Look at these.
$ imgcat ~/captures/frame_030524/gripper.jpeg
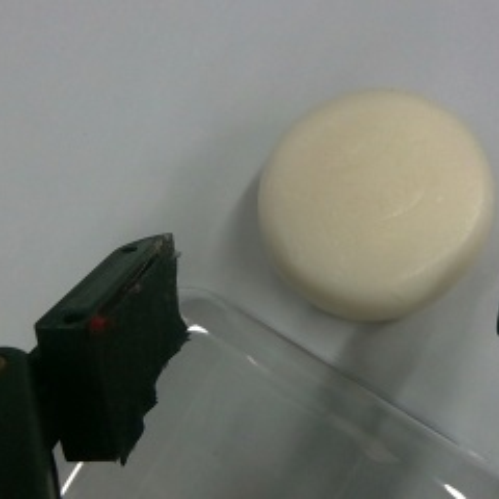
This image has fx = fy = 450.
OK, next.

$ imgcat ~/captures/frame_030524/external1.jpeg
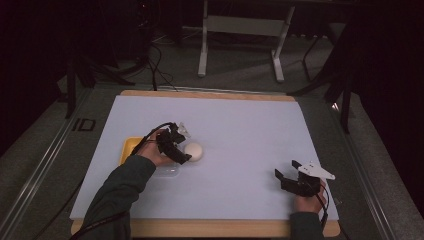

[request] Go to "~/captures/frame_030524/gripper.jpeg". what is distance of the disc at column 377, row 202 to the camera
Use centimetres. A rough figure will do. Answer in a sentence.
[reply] The picture puts the disc at column 377, row 202 at a depth of 12 centimeters.
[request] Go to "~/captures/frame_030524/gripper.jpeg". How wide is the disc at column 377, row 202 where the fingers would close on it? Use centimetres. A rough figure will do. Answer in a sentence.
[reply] The width across the disc at column 377, row 202 works out to 7 centimeters.
